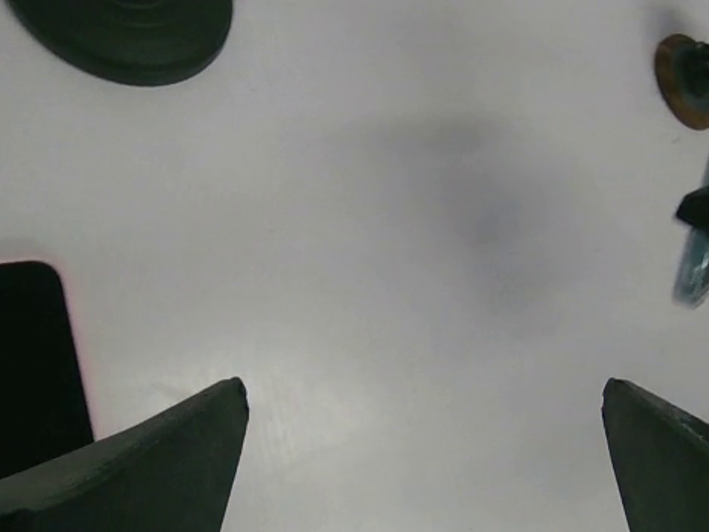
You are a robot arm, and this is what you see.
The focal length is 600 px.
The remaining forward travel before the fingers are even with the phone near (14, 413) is 5.1 centimetres.
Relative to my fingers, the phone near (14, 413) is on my left.
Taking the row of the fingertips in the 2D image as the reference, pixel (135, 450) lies below it.
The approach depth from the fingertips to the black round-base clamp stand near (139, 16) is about 23.4 centimetres.
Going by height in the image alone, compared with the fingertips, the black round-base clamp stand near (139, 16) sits higher.
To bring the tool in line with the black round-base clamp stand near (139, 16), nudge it left.
